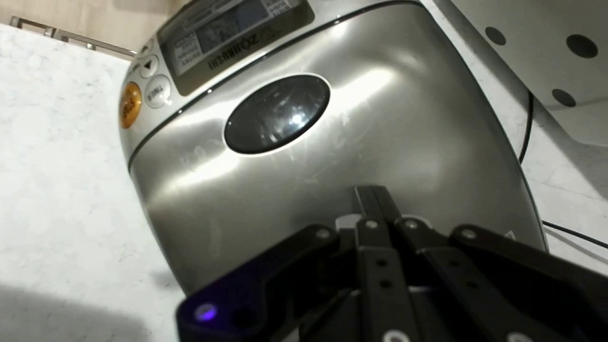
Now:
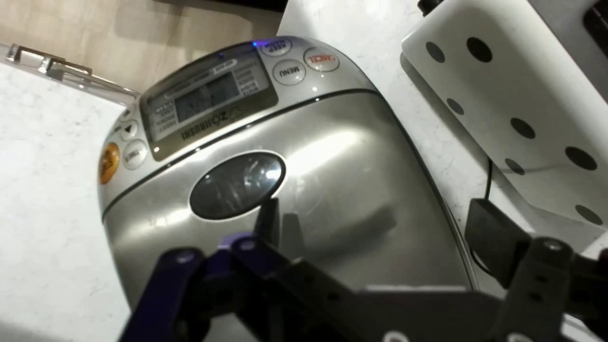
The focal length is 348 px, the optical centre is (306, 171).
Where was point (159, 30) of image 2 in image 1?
[159, 0]
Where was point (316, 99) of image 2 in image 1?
[358, 12]
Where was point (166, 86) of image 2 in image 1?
[184, 17]
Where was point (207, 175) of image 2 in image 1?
[241, 106]
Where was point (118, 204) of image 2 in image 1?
[145, 147]
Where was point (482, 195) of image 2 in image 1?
[522, 137]
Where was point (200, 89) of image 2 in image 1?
[223, 16]
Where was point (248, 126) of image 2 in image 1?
[282, 48]
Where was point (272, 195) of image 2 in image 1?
[317, 122]
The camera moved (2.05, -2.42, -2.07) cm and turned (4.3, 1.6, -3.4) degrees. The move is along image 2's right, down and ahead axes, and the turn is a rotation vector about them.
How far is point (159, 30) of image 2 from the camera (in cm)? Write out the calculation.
Match in image 1: (159, 0)
Lens distortion: small
Corrected for the turn = (159, 0) rotated by (-4.3, -1.6, 3.4) degrees = (162, 21)
Disparity in y = 21 - 30 = -9 px, too small to triangulate
Estimated depth ≈ 129.2 cm
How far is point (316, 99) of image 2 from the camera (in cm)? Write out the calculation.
Match in image 1: (358, 12)
Lens distortion: small
Corrected for the turn = (358, 12) rotated by (-4.3, -1.6, 3.4) degrees = (355, 46)
Disparity in y = 46 - 99 = -53 px
Pixels from centre = 46 - 171 = -125 px
Depth = (focal length * move down - pixels from centre * move ahead) / disparity = (348 * (-2.42) - (-125) * (-2.07)) / (-53) = (-842.16 - 258.75) / (-53) = -1100.91 / (-53) = 20.8 cm
